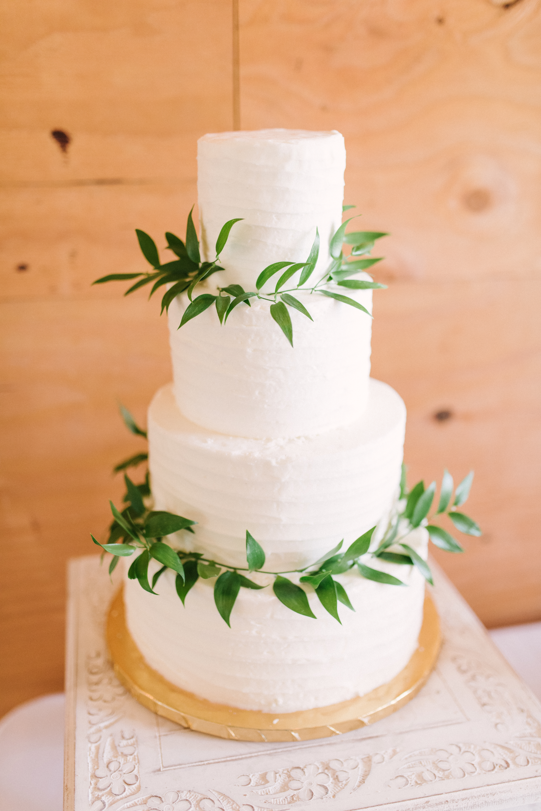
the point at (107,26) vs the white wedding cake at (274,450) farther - the point at (107,26)
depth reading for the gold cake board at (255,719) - 0.992 meters
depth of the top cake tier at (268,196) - 0.901 meters
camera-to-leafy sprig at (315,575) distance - 0.958 meters
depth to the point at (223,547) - 0.971 meters
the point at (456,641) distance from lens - 1.151 meters
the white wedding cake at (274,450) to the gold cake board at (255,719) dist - 0.287 meters
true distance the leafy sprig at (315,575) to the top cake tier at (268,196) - 0.376 meters
